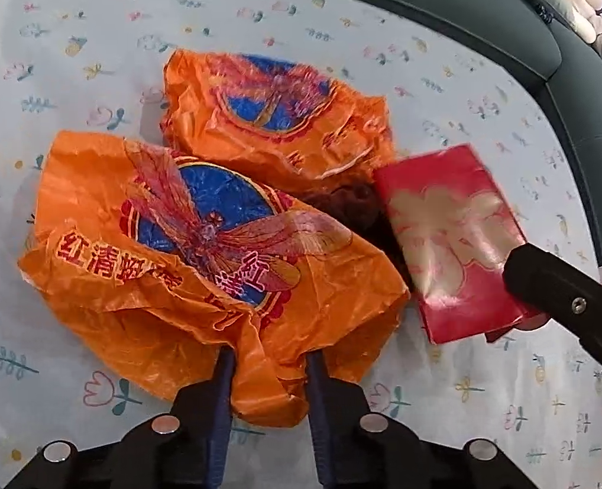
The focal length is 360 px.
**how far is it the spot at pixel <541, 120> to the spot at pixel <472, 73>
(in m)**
0.105 meters

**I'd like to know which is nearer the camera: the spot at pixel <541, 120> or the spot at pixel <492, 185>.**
The spot at pixel <492, 185>

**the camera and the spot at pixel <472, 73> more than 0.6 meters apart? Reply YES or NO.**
NO

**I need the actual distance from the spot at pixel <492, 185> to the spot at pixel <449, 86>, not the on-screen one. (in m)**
0.170 meters

